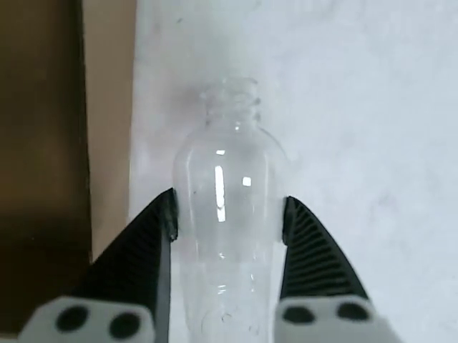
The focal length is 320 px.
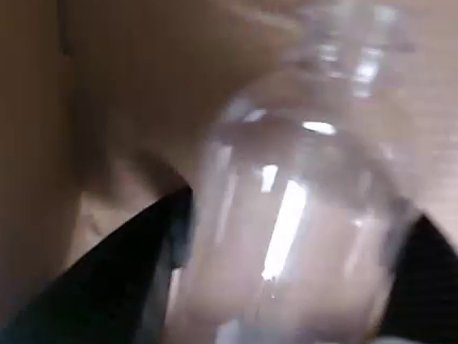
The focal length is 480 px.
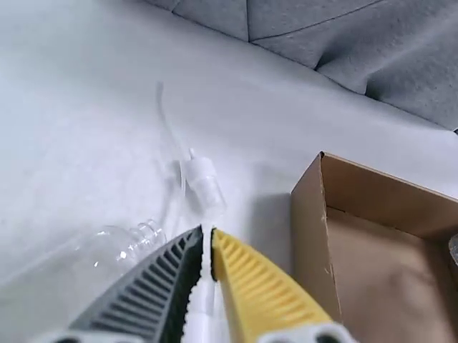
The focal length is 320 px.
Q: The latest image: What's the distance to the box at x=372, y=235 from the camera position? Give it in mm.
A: 283 millimetres
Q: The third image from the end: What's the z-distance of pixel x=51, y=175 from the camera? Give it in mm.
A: 154 millimetres
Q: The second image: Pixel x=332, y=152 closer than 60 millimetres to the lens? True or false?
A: false
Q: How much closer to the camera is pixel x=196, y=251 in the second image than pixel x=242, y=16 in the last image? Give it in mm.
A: 264 millimetres
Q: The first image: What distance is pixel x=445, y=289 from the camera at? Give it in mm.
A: 172 millimetres
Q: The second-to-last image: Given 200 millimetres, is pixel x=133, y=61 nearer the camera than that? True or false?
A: true
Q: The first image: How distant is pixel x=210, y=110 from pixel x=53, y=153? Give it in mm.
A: 77 millimetres
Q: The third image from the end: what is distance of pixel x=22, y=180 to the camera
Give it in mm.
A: 155 millimetres
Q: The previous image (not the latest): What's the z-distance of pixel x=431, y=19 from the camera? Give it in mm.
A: 110 millimetres
